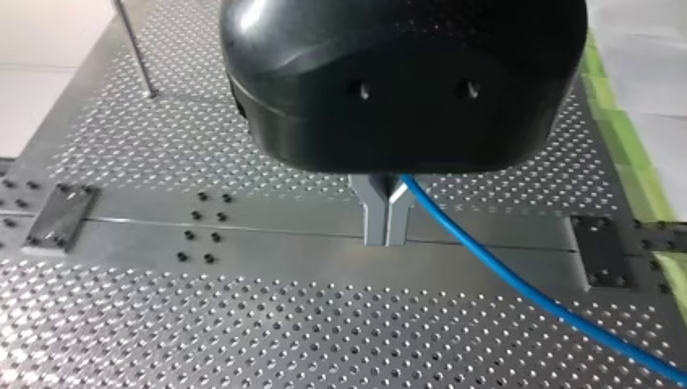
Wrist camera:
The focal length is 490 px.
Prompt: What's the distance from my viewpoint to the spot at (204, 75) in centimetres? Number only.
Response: 76.7

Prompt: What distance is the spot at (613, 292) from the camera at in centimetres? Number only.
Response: 53.4

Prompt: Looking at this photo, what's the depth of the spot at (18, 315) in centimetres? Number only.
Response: 50.1

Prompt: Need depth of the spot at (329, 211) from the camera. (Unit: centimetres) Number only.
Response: 59.8

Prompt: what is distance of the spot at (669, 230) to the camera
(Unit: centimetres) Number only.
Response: 59.2

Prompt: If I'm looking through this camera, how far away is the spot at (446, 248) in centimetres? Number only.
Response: 56.6

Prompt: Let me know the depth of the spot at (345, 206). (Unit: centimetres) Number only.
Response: 60.4

